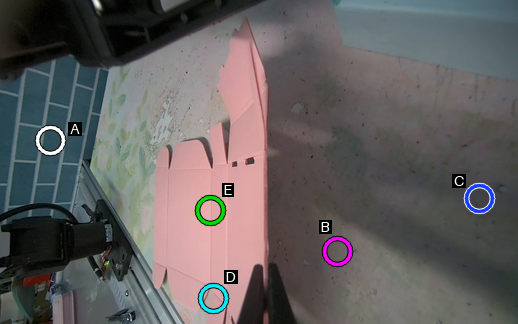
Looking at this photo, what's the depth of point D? Close to 0.213 meters.
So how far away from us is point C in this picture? Looks like 0.112 meters.
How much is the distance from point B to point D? I get 0.154 meters.
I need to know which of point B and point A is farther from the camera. Point A is the farther one.
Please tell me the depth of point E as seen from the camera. Estimated at 0.218 meters.
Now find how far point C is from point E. Just about 0.225 meters.
